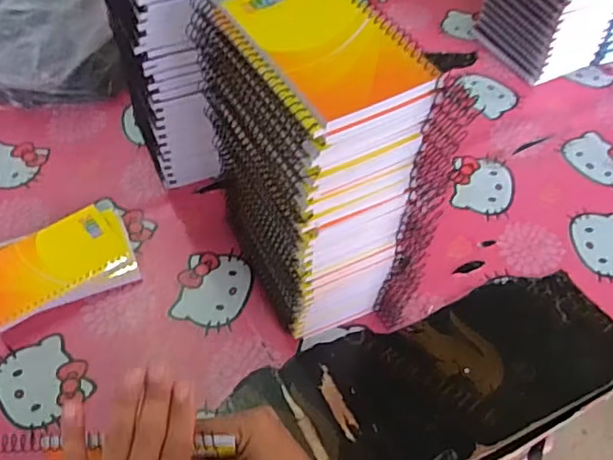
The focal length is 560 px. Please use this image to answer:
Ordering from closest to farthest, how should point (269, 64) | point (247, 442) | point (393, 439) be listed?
point (269, 64)
point (247, 442)
point (393, 439)

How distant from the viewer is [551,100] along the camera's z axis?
2.415 feet

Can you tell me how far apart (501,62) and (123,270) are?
0.562 metres

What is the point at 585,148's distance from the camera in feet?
2.258

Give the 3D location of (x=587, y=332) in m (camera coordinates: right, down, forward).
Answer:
(0.264, 0.098, 0.536)

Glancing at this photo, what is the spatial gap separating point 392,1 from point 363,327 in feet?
1.809

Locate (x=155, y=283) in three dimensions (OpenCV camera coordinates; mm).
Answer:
(-146, 53, 532)

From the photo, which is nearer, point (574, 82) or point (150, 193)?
point (150, 193)

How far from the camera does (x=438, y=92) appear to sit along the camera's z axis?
13.45 inches

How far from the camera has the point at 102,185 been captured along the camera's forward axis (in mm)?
616

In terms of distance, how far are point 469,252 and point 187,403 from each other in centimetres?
34.7

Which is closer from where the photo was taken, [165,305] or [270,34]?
[270,34]

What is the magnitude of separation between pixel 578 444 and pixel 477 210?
0.982 metres

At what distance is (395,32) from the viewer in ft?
1.166

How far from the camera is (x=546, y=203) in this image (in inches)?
24.78

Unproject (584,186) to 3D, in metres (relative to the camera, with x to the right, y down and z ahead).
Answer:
(0.311, -0.046, 0.651)

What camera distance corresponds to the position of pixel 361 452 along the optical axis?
0.451m

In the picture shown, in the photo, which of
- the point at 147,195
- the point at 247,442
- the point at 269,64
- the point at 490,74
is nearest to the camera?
the point at 269,64

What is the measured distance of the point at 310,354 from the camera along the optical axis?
50.0 cm

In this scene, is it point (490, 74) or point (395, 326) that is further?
point (490, 74)

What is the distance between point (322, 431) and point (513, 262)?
0.266 m

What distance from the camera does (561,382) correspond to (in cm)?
50.1

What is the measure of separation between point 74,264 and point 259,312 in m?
0.179
